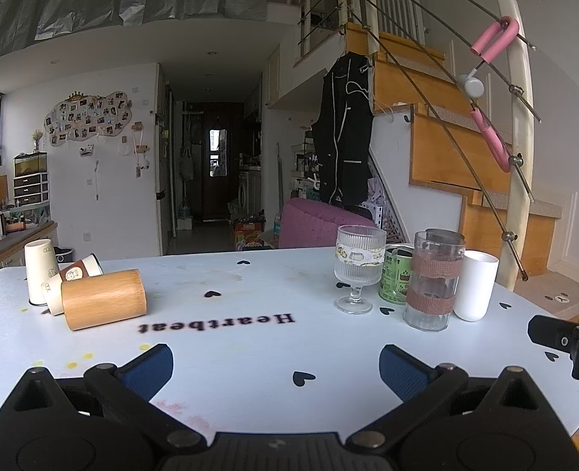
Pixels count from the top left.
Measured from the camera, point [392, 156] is 37.2 inches away.
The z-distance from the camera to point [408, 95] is 40.0 inches.
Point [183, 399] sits 9.7 inches from the camera.
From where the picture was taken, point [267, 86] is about 102.9 inches away.
